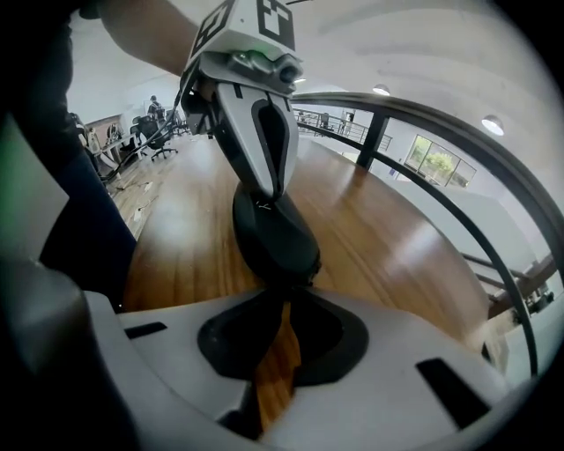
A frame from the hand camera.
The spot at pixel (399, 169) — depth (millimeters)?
Somewhere near 380 mm.

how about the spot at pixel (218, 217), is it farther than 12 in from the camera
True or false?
False.

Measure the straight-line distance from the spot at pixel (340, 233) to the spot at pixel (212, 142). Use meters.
They're about 0.634 m apart.

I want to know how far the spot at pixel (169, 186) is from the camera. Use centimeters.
It's roughly 23.2 cm from the lens.

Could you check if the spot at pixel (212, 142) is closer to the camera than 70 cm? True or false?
True.

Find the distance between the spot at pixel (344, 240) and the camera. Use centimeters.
Close to 17.0 cm.

